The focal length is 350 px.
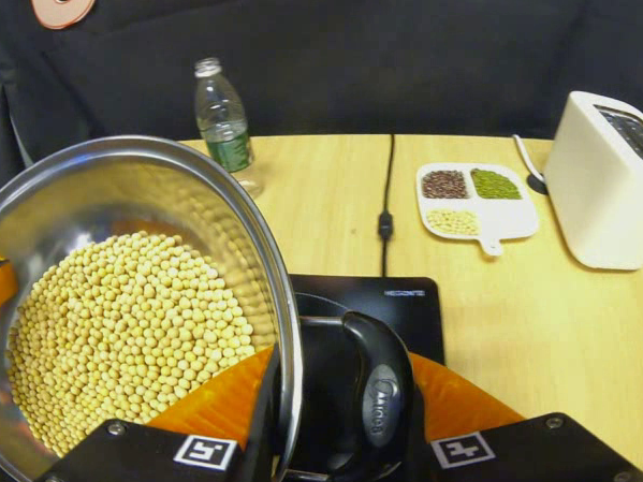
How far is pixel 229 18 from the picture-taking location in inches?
16.05

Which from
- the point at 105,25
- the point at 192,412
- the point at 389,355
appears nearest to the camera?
the point at 192,412

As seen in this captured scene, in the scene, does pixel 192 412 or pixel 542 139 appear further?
pixel 542 139

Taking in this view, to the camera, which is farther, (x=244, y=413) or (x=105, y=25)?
(x=105, y=25)

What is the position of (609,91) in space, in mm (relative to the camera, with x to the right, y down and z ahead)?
(533, -290, 405)

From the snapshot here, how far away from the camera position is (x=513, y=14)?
33.9 centimetres

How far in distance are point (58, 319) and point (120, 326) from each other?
0.063m

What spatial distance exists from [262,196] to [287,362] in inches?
14.99

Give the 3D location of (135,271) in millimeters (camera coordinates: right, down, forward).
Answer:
(-123, 26, 205)

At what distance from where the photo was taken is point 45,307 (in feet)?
0.622

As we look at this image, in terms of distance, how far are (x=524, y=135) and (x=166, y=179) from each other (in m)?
0.622

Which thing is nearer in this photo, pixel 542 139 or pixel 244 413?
pixel 244 413

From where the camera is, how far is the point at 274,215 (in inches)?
17.43

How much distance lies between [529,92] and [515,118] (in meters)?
0.066

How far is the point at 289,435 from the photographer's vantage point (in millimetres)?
97

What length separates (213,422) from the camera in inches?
3.27

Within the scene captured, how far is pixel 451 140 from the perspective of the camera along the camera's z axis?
527 millimetres

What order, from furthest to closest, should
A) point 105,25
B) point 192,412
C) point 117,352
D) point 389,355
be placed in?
point 105,25
point 117,352
point 389,355
point 192,412

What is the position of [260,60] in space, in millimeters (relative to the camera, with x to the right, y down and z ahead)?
(-102, -326, 477)

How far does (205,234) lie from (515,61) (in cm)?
53.5

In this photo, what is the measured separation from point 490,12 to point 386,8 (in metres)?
0.157

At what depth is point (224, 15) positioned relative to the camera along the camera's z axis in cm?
40.3

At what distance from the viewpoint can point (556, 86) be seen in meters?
0.429
